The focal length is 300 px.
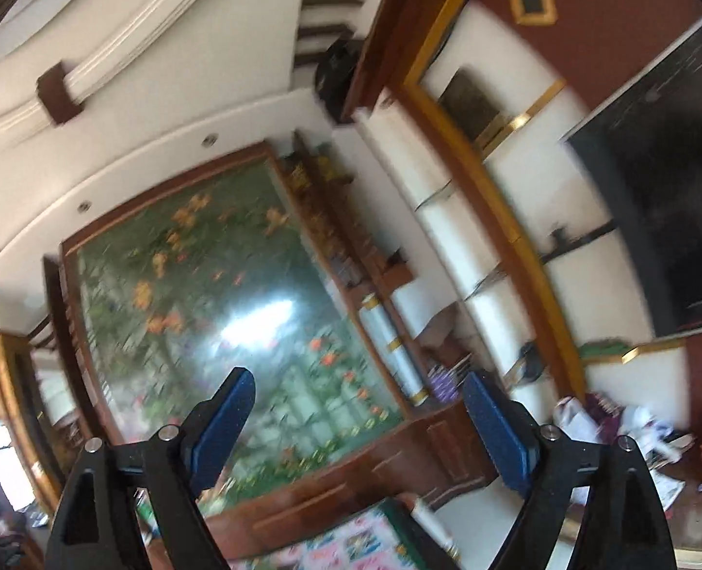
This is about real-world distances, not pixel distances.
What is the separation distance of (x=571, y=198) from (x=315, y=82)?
1.578 m

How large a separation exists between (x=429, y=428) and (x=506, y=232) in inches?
48.43

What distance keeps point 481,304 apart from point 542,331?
33.5 centimetres

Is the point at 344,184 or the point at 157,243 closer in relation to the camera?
the point at 157,243

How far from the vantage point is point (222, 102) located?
60.19 inches

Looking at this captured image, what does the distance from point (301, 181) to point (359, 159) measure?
19.84 inches

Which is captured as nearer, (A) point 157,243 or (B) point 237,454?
(B) point 237,454

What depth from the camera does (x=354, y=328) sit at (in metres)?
1.833

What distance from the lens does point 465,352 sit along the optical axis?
1818 mm

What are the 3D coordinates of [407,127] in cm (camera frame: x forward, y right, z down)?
(138.2, 29.0, -81.9)

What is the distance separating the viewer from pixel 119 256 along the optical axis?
159.3 cm

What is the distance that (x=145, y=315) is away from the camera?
1550 millimetres

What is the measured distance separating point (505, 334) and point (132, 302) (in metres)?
2.174

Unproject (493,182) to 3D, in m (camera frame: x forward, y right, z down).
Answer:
(1.073, 0.580, -0.420)

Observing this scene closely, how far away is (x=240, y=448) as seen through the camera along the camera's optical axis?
1508mm

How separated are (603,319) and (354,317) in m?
1.362

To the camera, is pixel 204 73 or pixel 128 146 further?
pixel 128 146

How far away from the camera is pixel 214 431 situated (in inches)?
2.88

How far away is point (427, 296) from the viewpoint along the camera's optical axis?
2.121 m

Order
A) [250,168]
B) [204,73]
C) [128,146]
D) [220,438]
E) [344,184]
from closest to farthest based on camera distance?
[220,438] < [204,73] < [128,146] < [250,168] < [344,184]

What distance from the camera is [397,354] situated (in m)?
1.880

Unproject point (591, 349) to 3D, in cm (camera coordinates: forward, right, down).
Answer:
(89.4, 96.2, 25.6)

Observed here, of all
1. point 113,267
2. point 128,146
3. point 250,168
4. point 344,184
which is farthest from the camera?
point 344,184
